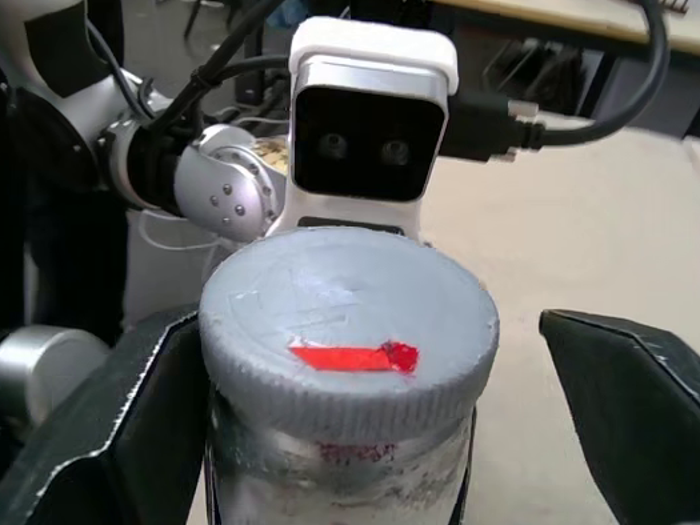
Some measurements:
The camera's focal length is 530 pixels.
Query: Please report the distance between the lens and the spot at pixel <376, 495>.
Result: about 2.8 inches
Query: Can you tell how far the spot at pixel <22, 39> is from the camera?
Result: about 10.2 inches
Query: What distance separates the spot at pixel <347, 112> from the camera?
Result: about 5.6 inches
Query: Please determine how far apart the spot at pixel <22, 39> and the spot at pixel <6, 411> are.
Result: about 8.5 inches
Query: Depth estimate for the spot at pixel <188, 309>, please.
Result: about 3.4 inches
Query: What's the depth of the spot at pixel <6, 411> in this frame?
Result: about 12.4 inches
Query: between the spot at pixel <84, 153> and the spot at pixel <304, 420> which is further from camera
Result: the spot at pixel <84, 153>
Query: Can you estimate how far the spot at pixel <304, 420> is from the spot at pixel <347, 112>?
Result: about 3.8 inches
